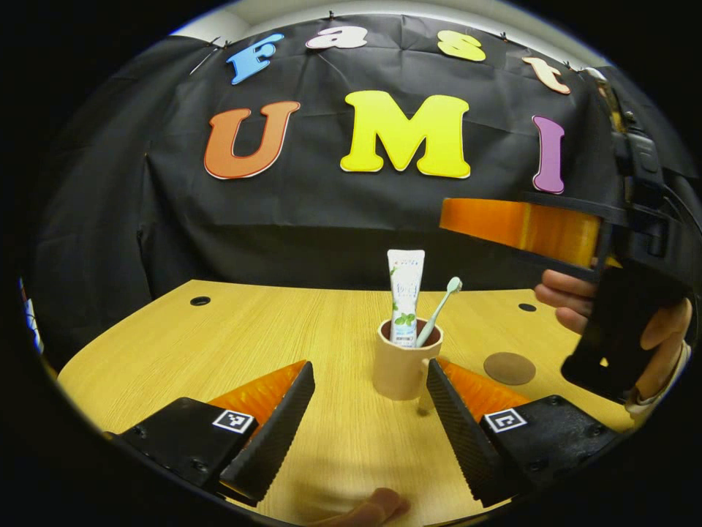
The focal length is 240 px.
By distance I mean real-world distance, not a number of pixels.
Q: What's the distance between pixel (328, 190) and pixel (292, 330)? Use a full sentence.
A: The Euclidean distance from pixel (328, 190) to pixel (292, 330) measures 0.380 metres.
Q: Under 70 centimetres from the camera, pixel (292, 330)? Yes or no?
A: yes
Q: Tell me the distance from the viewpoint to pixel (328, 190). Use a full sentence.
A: From where the picture was taken, pixel (328, 190) is about 0.556 metres away.
